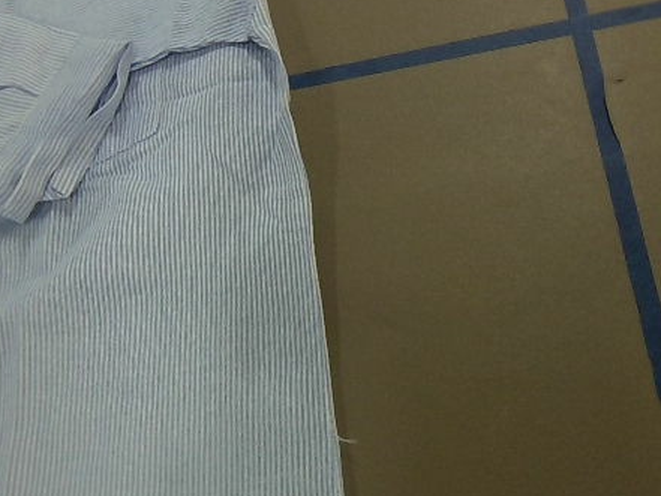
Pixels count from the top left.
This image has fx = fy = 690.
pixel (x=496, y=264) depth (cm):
31.2
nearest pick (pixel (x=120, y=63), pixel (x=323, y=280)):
pixel (x=323, y=280)
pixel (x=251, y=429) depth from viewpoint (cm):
30.7
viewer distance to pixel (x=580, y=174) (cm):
31.9
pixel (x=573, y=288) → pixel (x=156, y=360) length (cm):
19.5
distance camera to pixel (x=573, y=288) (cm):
29.9
